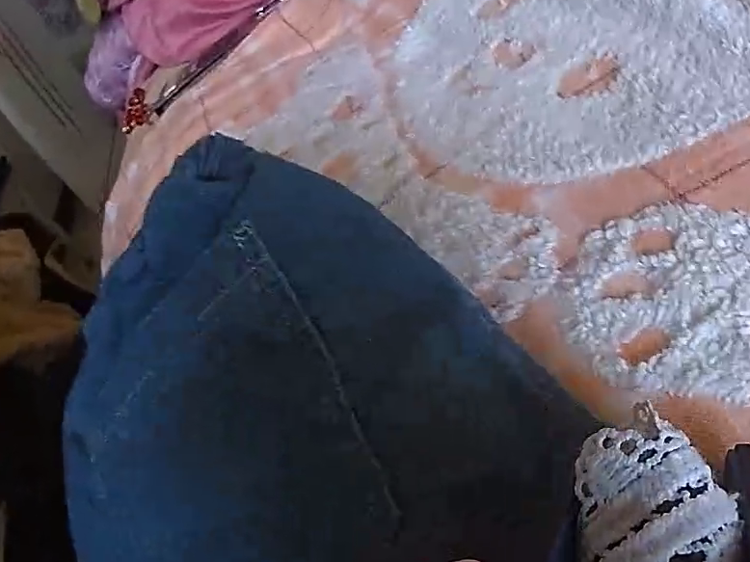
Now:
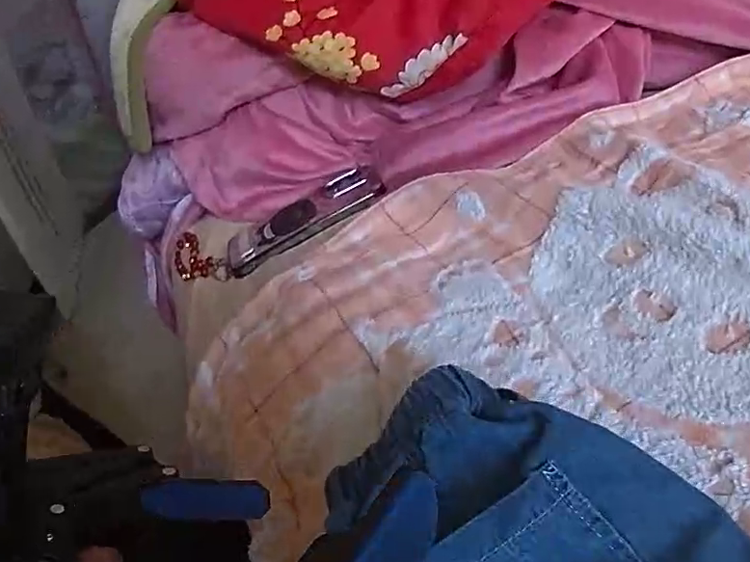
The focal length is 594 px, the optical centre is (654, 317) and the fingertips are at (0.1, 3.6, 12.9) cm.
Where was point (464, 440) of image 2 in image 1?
[180, 209]
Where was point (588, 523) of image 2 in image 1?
[277, 303]
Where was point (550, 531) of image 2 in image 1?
[235, 313]
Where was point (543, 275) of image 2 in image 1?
[409, 44]
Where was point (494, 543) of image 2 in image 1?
[179, 330]
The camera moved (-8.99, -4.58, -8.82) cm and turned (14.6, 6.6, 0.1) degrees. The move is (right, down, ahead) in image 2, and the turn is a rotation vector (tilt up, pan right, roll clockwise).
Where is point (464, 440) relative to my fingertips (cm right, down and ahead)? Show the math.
Match in image 1: (180, 209)
Lens distortion: too large to triangulate
Depth ≈ 20.9 cm
Right of the camera ≈ -7.1 cm
Down from the camera ≈ 4.6 cm
Offset = (right, down, depth) − fingertips = (-7.1, 4.6, 20.9) − (0.1, 3.6, 12.9) = (-7.2, 1.0, 8.0) cm
Is that point where the fingertips would close? no
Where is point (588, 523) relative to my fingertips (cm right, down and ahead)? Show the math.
Match in image 1: (277, 303)
Lens distortion: too large to triangulate
Depth ≈ 20.6 cm
Right of the camera ≈ -2.4 cm
Down from the camera ≈ 7.5 cm
Offset = (right, down, depth) − fingertips = (-2.4, 7.5, 20.6) − (0.1, 3.6, 12.9) = (-2.5, 3.9, 7.7) cm
Is that point where the fingertips would close? no
